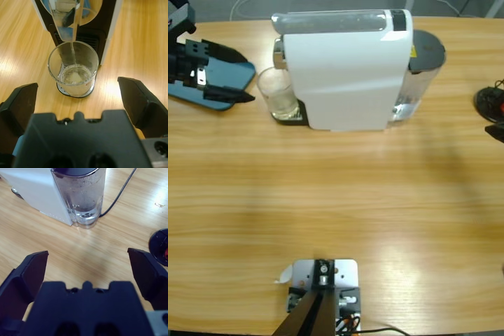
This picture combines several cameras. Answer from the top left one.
In this image, the depth of the surface at column 166, row 112 is roughly 6.8 cm.
The surface at column 110, row 36 is more remote from the camera than the surface at column 134, row 152 by 11.4 cm.
Between the surface at column 14, row 107 and the surface at column 124, row 7, the one that comes first in depth is the surface at column 14, row 107.
The 3D distance between the surface at column 110, row 36 and the surface at column 14, row 107 comes to 14.7 cm.
Measured from the camera, the surface at column 60, row 58 is 17.2 cm away.
